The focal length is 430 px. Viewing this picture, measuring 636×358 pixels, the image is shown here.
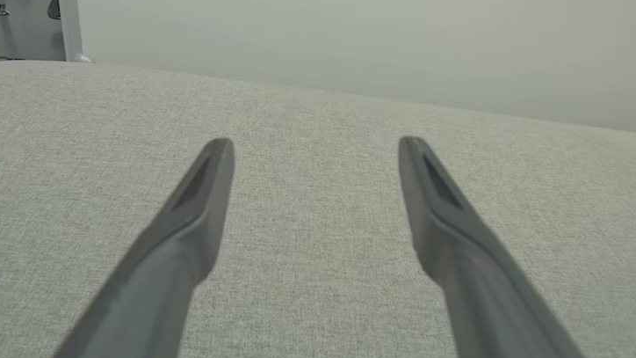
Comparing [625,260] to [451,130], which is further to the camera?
[451,130]

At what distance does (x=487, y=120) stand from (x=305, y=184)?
25.7cm

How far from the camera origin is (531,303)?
69 mm

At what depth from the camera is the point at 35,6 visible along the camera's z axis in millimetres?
1427

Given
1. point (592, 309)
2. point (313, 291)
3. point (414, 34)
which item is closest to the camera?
point (313, 291)

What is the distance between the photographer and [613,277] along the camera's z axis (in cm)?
29.7

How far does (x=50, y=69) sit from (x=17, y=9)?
1354 mm

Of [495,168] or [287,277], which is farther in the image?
[495,168]

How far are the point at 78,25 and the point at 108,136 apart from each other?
0.443m

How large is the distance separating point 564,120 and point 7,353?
81.9cm

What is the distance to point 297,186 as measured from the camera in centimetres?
31.1

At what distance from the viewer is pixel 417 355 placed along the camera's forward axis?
23.2 centimetres

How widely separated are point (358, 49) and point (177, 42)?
0.293 metres

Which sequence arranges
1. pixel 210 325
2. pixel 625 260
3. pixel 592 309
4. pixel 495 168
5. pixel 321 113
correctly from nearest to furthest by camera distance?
pixel 210 325, pixel 592 309, pixel 625 260, pixel 495 168, pixel 321 113

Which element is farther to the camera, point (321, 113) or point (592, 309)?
point (321, 113)

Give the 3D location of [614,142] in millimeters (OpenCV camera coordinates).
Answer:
(334, -41, 489)

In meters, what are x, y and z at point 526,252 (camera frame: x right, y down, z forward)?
(0.140, 0.048, 0.300)

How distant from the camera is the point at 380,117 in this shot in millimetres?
424

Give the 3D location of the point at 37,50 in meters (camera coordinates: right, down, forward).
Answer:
(-0.834, -0.377, 1.183)

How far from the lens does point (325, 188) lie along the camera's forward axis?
1.033ft

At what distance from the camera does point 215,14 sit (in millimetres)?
630

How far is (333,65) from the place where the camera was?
68.6 cm

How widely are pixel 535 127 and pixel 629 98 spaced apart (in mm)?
382
